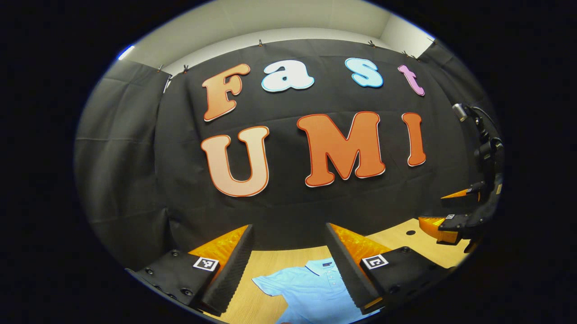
> Estimate depth: the point at (x=277, y=139).
A: 123 millimeters
B: 349 millimeters
C: 590 millimeters
D: 207 millimeters
C
> Estimate depth: the point at (x=259, y=189).
A: 1272 millimeters
B: 595 millimeters
C: 2720 millimeters
D: 278 millimeters
B
> Estimate depth: the point at (x=385, y=130).
A: 797 millimeters
B: 539 millimeters
B
> Estimate depth: the point at (x=319, y=257).
A: 822 millimeters
B: 522 millimeters
B
> Estimate depth: the point at (x=345, y=236).
A: 523 millimeters
B: 109 millimeters
C: 184 millimeters
D: 310 millimeters
B
> Estimate depth: the point at (x=335, y=227).
A: 457 millimeters
B: 242 millimeters
C: 129 millimeters
D: 861 millimeters
C
